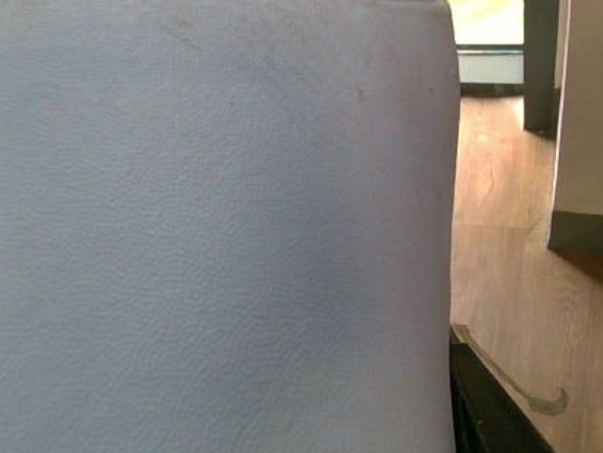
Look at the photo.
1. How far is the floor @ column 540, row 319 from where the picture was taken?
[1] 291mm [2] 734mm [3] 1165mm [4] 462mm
2
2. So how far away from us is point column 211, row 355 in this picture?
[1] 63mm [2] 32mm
1
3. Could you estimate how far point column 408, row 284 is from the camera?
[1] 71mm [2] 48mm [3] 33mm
1
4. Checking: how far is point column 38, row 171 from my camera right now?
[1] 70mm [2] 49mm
1
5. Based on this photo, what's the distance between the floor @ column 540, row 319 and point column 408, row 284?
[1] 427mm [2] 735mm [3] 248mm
2
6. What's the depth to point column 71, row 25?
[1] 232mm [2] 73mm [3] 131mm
2
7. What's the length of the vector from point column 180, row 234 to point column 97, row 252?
9mm
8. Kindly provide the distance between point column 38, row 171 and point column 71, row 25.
18mm
